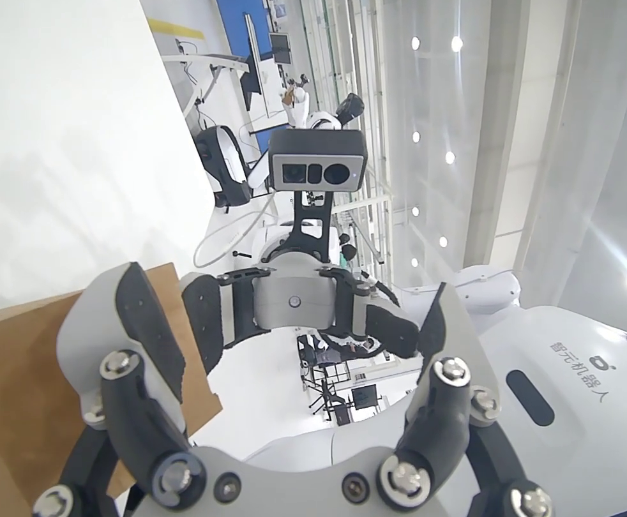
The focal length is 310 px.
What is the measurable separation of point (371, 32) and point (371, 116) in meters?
1.449

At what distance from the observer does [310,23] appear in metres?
5.723

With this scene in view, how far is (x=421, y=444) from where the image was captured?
6.5 cm

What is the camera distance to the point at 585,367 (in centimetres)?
32.4

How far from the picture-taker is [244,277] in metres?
0.194

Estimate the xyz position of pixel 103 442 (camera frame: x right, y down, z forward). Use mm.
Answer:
(-53, 46, 69)

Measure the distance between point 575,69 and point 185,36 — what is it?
15.376ft

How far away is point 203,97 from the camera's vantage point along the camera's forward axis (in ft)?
9.278

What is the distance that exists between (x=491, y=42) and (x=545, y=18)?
34.23 inches

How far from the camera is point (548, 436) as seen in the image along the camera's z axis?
0.306m

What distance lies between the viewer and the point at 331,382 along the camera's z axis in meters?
5.610

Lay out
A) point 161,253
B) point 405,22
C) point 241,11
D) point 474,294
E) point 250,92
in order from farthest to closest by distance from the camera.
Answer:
point 405,22 > point 241,11 > point 250,92 > point 474,294 > point 161,253

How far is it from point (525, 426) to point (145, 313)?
406mm

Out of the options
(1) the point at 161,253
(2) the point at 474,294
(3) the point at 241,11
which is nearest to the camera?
(1) the point at 161,253

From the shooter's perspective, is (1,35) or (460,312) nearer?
(460,312)

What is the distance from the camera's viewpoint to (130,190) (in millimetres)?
338

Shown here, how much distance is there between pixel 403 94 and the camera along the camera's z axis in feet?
20.122

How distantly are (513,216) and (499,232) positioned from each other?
13.95 inches

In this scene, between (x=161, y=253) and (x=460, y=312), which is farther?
(x=161, y=253)

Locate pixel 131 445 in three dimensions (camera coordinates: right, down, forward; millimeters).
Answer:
(-38, 39, 57)

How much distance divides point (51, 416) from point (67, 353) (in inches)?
1.54

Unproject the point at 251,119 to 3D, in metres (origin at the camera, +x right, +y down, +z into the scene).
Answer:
(-0.828, -1.854, 4.078)
